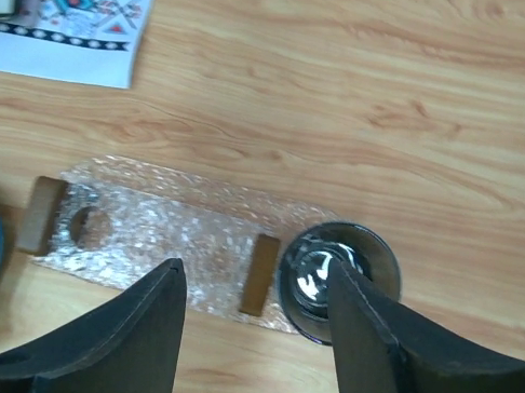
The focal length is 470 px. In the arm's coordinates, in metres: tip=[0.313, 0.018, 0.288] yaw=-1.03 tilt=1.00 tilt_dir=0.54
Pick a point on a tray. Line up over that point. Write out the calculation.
Tray: pixel (149, 222)
Where the gripper would land: (249, 272)
Gap right in the image: about -0.092 m
Gap up in the image: about 0.045 m
Image right, in the arm's axes = (cos(yaw), sin(yaw)) = (cos(-1.03), sin(-1.03)) = (0.515, -0.857)
Image up, in the arm's axes = (-sin(yaw), cos(yaw)) = (0.857, 0.515)
Move = gap right * image right + gap up * image up = -0.092 * (0.515, -0.857) + 0.045 * (0.857, 0.515) = (-0.009, 0.102) m
Goal = tip + move = (0.313, 0.018) + (-0.009, 0.102) = (0.304, 0.120) m
Length of the move = sqrt((-0.009)^2 + 0.102^2) = 0.102 m
Already lined up (within 0.02 m)? 0.102 >= 0.02, so no
